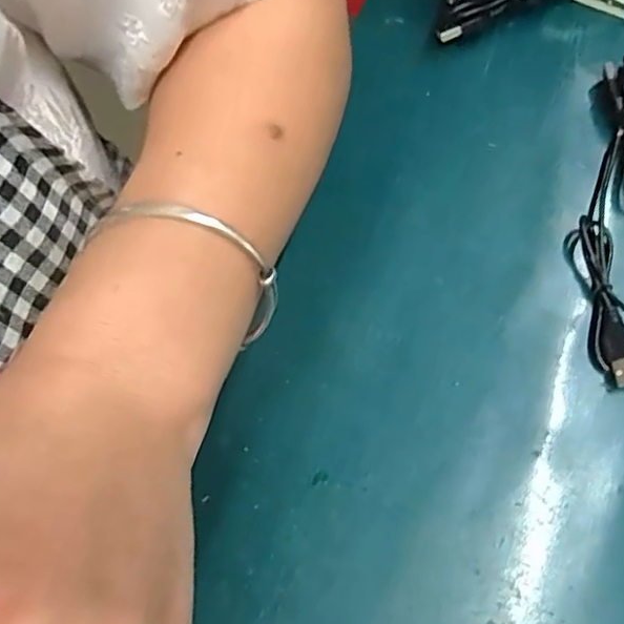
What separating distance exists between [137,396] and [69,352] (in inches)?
0.85

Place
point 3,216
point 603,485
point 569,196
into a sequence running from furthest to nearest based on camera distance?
point 569,196 → point 603,485 → point 3,216

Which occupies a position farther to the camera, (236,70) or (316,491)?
(316,491)

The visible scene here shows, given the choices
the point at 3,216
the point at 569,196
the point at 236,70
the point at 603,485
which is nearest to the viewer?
the point at 3,216

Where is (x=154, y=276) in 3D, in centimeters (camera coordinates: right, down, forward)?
(-4.6, -1.0, 19.1)

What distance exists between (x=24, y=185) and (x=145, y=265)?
1.66 inches

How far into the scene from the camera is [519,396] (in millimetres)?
279

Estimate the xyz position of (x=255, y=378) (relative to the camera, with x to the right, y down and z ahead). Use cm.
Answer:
(-2.6, 3.2, 30.0)

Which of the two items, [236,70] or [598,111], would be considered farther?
[598,111]

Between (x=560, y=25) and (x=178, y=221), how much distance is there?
11.01 inches

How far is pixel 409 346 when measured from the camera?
29.4 centimetres

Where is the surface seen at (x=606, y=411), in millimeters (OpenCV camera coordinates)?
(141, 47, 273)

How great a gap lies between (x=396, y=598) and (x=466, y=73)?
28.2 centimetres

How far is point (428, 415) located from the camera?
0.283m

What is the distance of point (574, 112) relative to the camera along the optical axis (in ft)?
1.085

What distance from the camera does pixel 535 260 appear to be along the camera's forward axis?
30.2cm

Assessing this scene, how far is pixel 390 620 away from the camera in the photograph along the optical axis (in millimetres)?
257

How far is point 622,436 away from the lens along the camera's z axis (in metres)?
0.268

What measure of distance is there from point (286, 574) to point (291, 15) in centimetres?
23.4

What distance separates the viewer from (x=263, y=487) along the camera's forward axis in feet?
0.921

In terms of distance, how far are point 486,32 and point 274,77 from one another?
6.92 inches

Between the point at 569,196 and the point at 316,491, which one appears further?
the point at 569,196

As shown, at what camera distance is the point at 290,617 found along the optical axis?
263 millimetres
